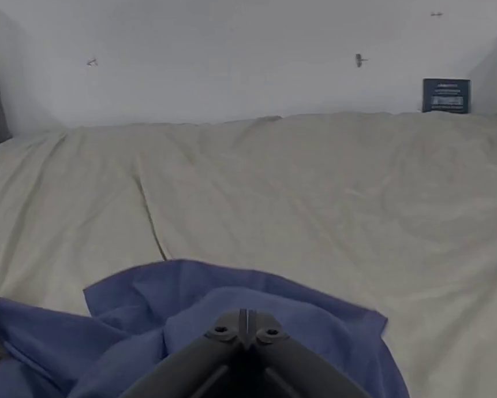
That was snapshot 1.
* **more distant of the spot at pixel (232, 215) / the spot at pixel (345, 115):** The spot at pixel (345, 115).
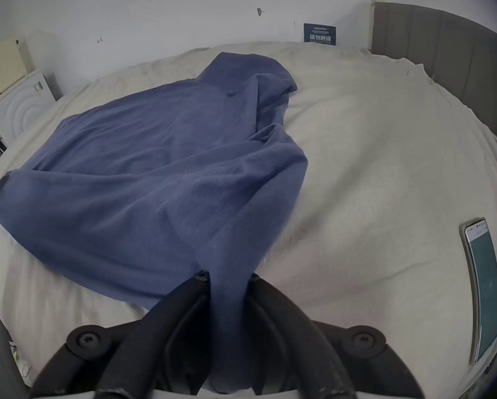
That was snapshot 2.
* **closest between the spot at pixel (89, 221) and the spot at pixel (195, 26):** The spot at pixel (89, 221).
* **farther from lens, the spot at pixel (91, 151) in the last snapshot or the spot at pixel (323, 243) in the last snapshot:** The spot at pixel (91, 151) in the last snapshot.
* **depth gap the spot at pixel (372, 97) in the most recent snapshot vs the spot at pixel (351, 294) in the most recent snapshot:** 5.3 in.
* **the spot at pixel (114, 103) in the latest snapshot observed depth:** 11.2 in.
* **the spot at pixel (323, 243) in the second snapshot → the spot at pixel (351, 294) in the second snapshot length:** 1.7 in.
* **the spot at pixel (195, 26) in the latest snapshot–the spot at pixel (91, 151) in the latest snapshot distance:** 36.4 in.
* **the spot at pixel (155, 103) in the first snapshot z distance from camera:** 44.8 in.
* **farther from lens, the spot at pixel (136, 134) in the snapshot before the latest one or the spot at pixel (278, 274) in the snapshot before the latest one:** The spot at pixel (136, 134) in the snapshot before the latest one.
